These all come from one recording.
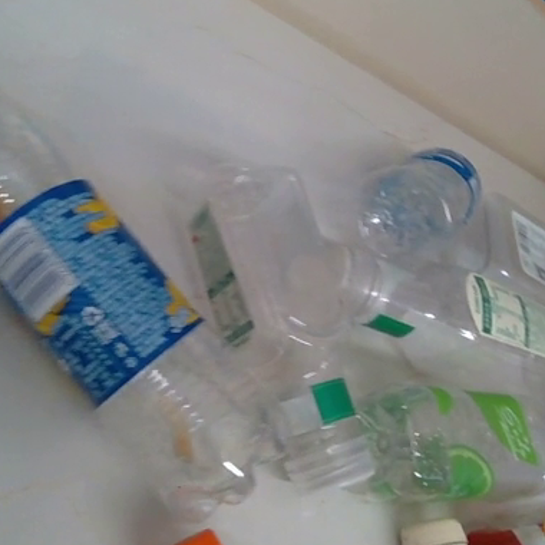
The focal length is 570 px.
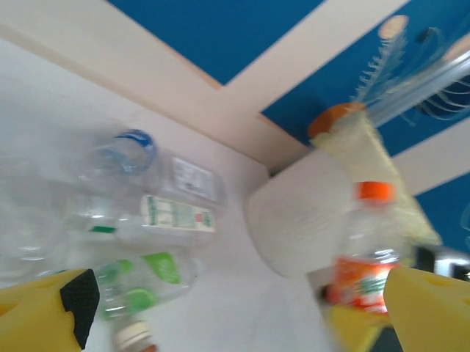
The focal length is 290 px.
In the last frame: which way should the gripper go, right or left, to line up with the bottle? right
